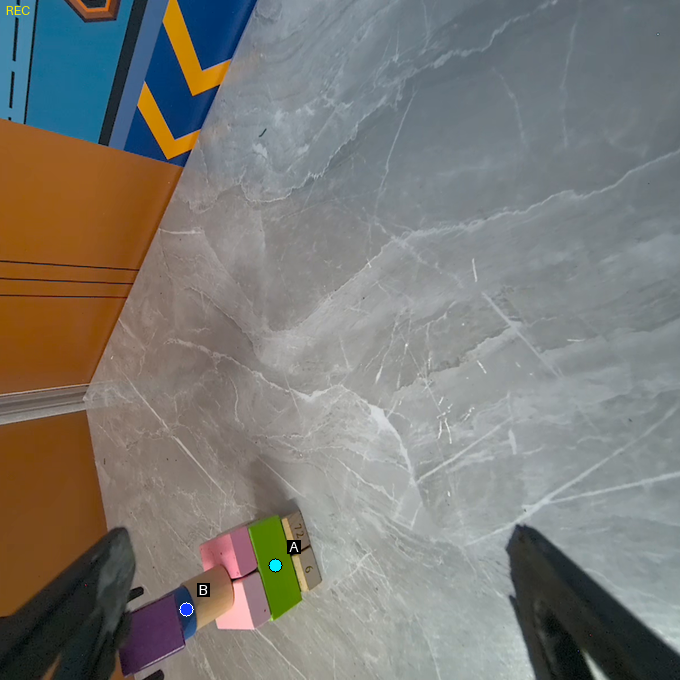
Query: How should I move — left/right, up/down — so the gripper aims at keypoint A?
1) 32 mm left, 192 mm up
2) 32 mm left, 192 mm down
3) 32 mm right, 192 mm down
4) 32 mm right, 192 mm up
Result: 2)
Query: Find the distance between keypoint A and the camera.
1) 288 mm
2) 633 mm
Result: 1)
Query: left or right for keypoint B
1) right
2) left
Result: 2)
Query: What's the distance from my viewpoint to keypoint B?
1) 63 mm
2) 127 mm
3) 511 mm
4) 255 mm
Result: 4)
